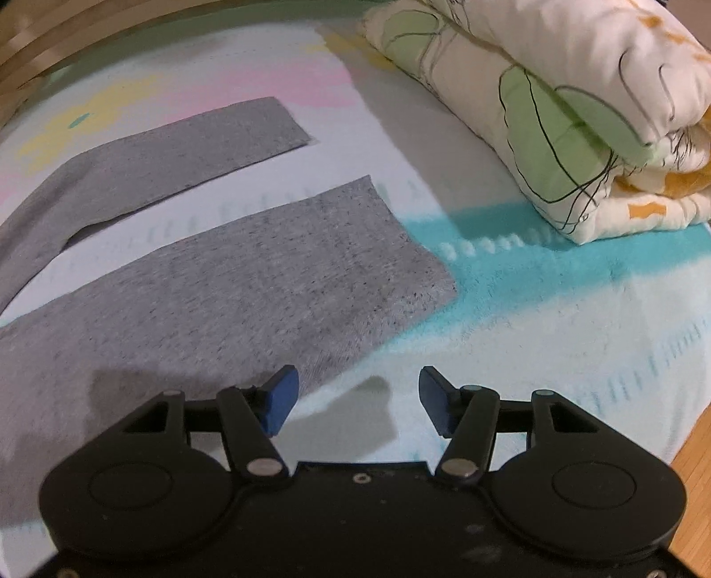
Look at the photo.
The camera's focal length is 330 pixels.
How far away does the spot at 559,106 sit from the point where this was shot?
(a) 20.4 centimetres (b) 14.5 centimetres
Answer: a
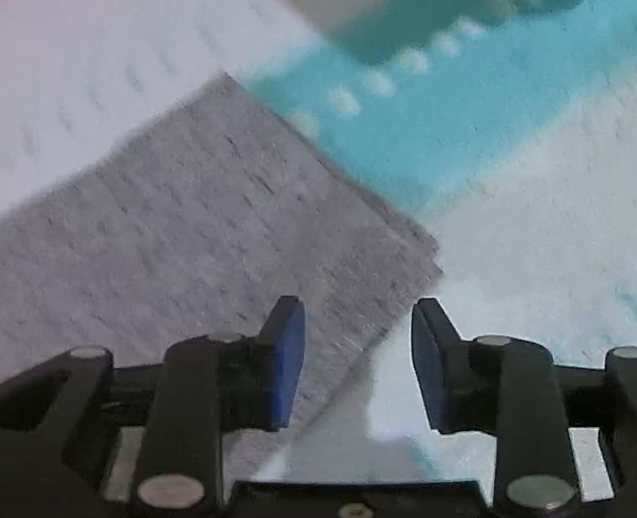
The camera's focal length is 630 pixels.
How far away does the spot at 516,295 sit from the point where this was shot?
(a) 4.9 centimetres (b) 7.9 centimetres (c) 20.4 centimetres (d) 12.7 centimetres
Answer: c
